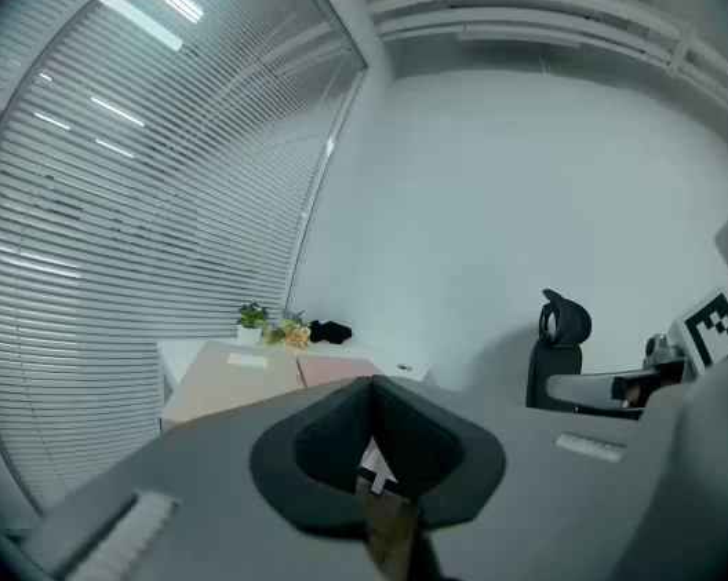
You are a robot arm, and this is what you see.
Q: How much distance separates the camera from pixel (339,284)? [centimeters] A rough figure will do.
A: 114 cm or so.
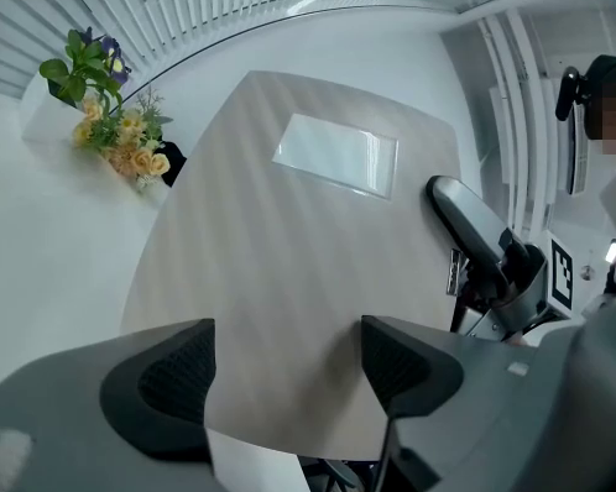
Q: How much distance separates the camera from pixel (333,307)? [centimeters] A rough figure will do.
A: 10 cm or so.
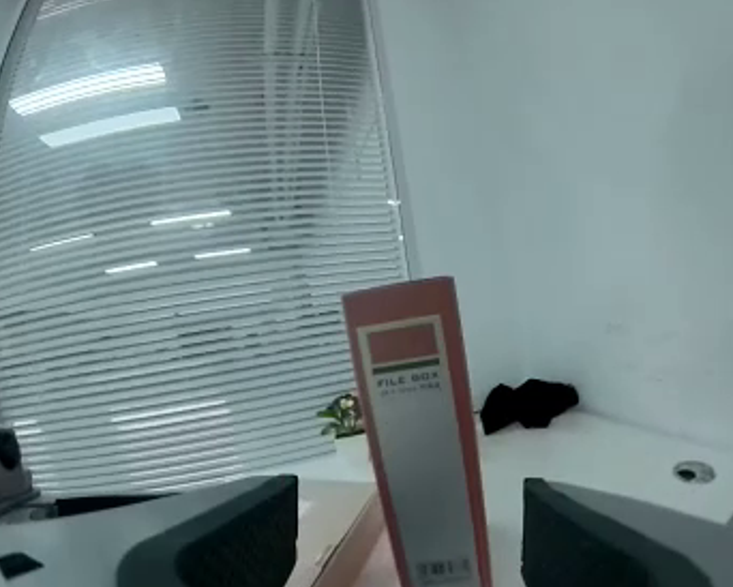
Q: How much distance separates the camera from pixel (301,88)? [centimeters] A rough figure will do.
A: 78 cm or so.
